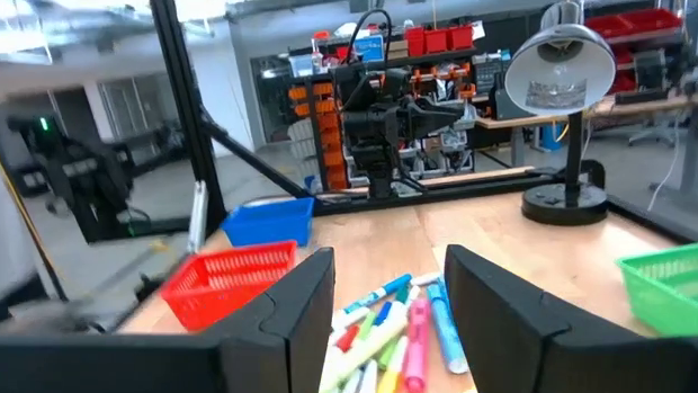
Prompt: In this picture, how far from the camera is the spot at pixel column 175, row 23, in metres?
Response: Maybe 0.68 metres.

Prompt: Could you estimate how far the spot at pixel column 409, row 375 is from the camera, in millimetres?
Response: Approximately 305 millimetres.

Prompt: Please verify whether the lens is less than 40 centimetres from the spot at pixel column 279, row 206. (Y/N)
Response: N

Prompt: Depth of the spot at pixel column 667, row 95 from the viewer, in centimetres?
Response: I'd estimate 215 centimetres.

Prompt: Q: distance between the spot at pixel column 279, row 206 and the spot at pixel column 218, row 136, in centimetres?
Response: That's roughly 19 centimetres.

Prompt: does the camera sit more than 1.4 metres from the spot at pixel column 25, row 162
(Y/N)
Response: N

